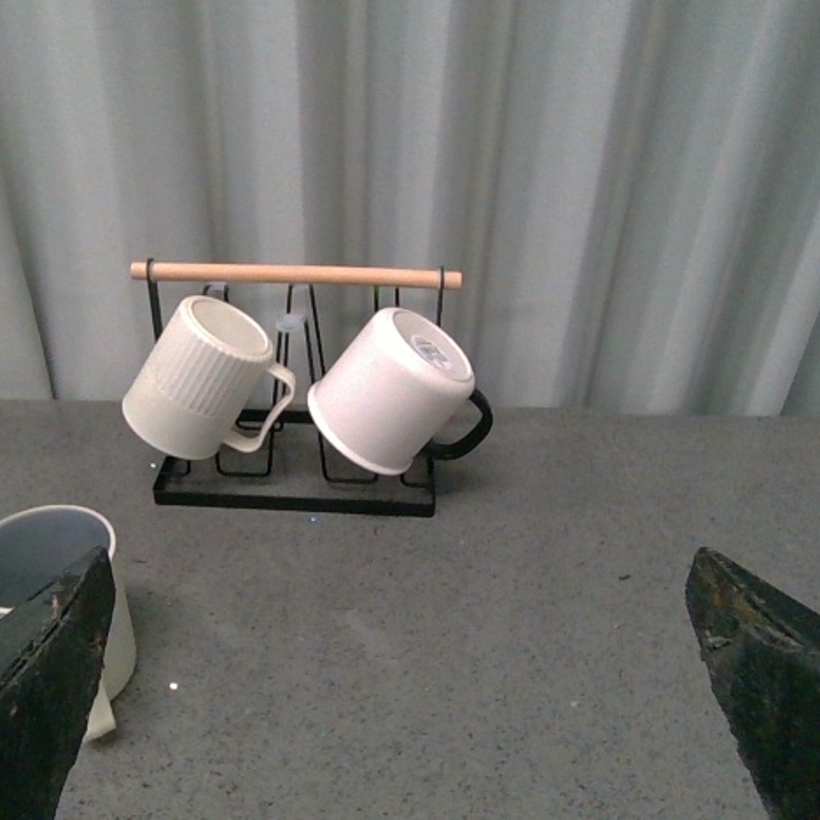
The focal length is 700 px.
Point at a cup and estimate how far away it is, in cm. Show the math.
Location: (210, 357)
Opposite edges: (171, 455), (254, 321)
Span in pixels = sqrt((254 - 171)**2 + (455 - 321)**2) = 158 px
Actual span ~ 11.6 cm
Distance = focal length * actual span / span in pixels = 700 * 11.6 / 158 = 51.4 cm
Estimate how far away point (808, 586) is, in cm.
48.5
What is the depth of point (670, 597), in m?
0.477
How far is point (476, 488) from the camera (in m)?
0.584
